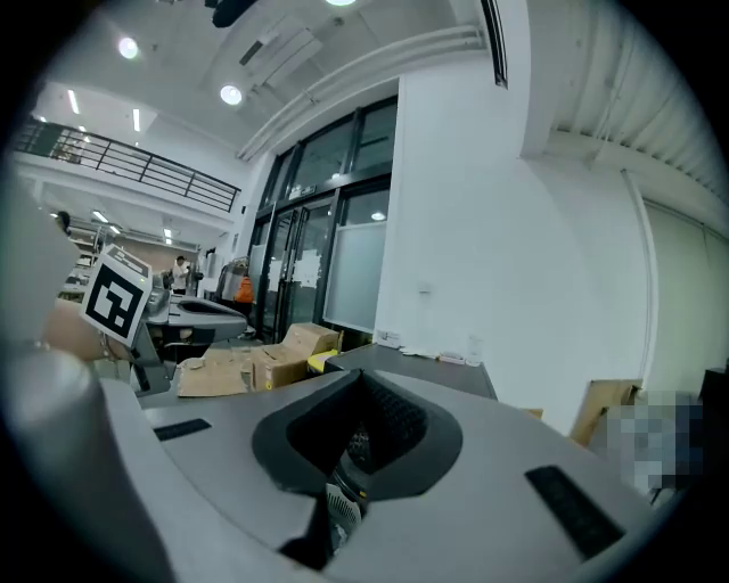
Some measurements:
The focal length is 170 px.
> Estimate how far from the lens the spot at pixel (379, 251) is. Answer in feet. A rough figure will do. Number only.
6
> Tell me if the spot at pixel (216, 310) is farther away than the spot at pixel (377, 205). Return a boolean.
false
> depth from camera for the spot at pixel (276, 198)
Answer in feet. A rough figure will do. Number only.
11
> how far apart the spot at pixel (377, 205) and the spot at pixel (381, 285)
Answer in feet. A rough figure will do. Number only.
4
